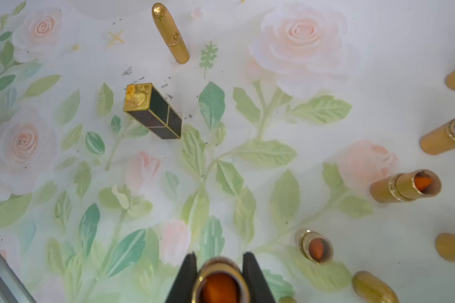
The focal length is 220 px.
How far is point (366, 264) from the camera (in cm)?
18.5
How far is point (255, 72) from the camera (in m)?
0.255
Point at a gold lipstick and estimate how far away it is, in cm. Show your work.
Location: (163, 19)
Opposite edges: (155, 3), (185, 63)
Size in the image = √((185 - 155)² + (63 - 3)²) = 67 px
Actual size ≈ 7.2 cm
Depth = focal length × actual size / size in the image = 220 × 7.2 / 67 = 23.6 cm
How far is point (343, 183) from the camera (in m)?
0.205
